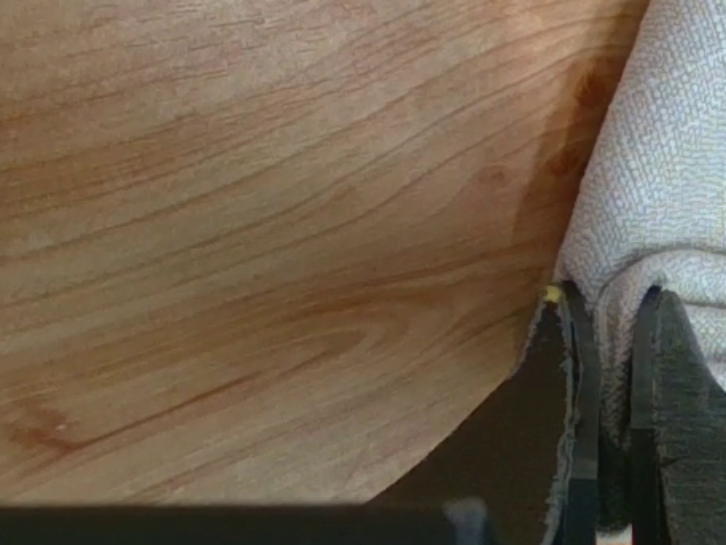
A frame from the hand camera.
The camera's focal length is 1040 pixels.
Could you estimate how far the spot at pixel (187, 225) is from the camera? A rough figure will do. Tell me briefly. Roughly 12 cm.
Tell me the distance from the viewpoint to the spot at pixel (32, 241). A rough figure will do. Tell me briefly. Roughly 12 cm.
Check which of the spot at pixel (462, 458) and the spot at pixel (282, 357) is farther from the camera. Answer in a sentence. The spot at pixel (282, 357) is further.
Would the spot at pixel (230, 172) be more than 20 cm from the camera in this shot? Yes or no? No
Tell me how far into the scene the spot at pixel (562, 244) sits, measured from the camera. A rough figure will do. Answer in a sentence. That's 15 cm.
